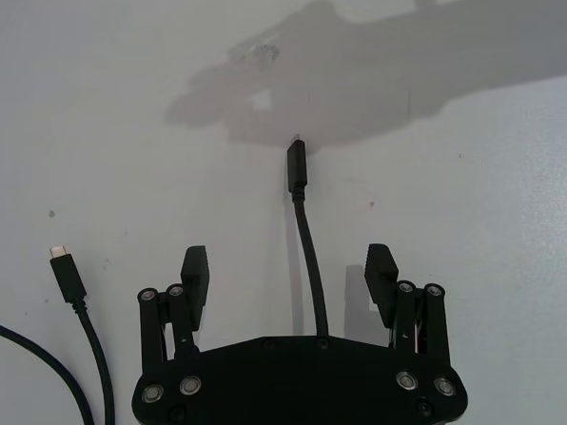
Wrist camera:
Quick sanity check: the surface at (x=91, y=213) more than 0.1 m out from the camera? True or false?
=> true
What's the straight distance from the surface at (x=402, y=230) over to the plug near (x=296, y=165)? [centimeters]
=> 7.0 cm
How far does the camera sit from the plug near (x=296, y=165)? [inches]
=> 8.7 in
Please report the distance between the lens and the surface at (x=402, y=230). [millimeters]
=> 208 mm
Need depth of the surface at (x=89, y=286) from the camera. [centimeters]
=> 27.1 cm
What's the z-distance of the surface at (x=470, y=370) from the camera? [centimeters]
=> 18.0 cm
